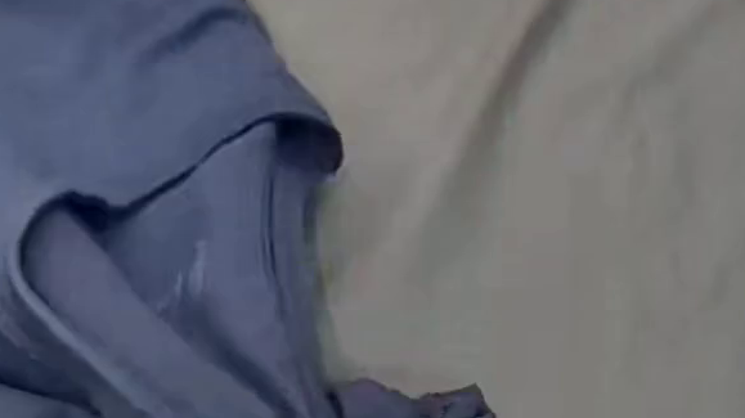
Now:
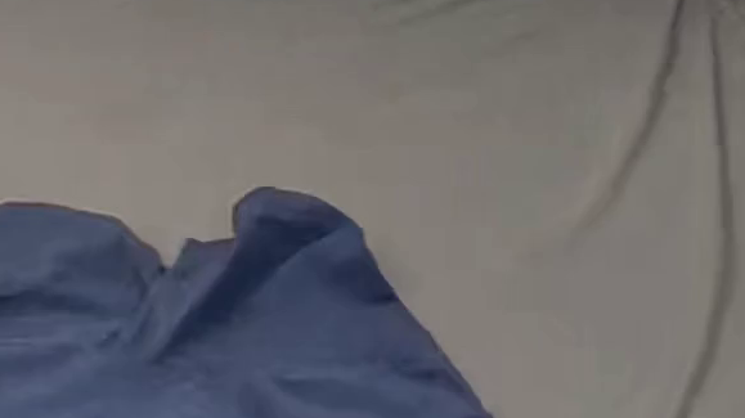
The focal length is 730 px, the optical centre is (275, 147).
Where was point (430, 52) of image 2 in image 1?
out of view
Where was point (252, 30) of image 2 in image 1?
out of view
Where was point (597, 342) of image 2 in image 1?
out of view
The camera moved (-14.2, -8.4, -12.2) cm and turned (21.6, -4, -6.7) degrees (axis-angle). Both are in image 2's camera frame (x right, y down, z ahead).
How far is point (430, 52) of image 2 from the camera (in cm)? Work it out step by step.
Same point in image 1: out of view, so can't triangulate
Estimated depth ~ 95.6 cm
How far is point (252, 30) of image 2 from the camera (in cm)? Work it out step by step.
Same point in image 1: out of view, so can't triangulate
Estimated depth ~ 100.4 cm
